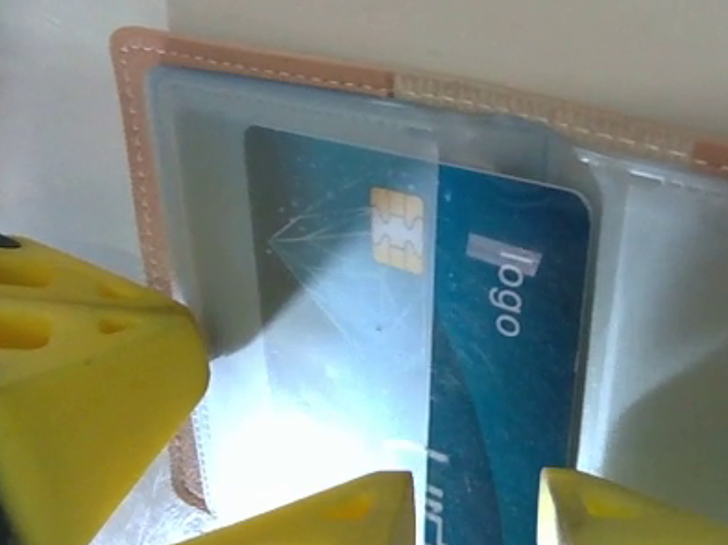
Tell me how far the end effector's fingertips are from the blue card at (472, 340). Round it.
~2 cm
